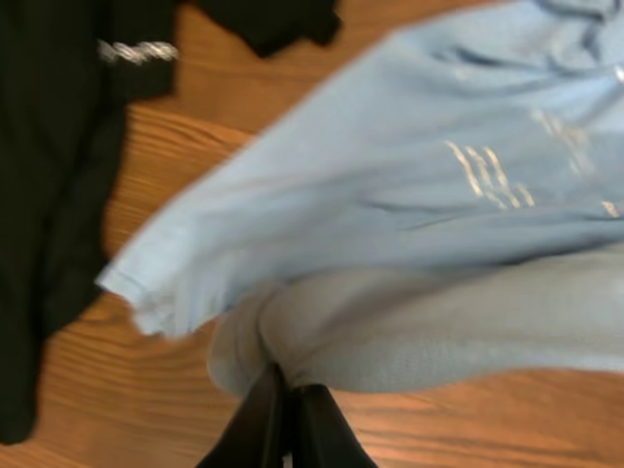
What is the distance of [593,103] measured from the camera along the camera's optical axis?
28.0 centimetres

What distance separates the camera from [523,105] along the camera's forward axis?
283mm

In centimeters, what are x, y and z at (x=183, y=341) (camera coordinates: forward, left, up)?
(31.6, 9.8, -8.2)

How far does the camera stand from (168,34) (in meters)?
0.306

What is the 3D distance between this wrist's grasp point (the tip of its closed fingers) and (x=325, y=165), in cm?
20.8

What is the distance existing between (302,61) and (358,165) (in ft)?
0.318

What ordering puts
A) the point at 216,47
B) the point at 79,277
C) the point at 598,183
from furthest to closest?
the point at 216,47 → the point at 79,277 → the point at 598,183

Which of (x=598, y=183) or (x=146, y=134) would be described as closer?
(x=598, y=183)

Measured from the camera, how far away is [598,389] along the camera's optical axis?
300 millimetres

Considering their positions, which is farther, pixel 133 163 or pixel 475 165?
pixel 133 163

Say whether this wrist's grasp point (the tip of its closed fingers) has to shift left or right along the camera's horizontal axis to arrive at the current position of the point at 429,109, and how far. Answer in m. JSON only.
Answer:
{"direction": "right", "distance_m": 0.084}

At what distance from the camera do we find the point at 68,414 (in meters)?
0.319

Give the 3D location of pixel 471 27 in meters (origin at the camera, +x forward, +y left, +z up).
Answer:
(0.286, -0.106, 0.138)

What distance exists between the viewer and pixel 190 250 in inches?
11.57

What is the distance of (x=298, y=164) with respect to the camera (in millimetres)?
287

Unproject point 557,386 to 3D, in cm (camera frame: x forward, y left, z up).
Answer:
(30.1, -17.1, -10.7)

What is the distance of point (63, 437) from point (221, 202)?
227 mm

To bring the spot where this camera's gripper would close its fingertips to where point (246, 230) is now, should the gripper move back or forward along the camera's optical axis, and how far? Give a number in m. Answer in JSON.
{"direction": "forward", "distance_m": 0.197}

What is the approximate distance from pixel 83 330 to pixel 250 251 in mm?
152

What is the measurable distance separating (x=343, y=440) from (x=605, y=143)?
0.964ft

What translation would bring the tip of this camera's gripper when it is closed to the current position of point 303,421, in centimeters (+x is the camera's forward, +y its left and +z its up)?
(-2.8, -0.4, 0.4)

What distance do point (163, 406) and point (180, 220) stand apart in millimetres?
145

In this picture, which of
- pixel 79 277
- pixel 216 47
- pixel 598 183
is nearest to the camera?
pixel 598 183

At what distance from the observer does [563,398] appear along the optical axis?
30.1 cm

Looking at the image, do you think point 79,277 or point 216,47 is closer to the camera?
point 79,277

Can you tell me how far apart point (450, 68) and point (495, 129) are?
5.0 centimetres

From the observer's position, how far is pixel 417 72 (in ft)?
0.930
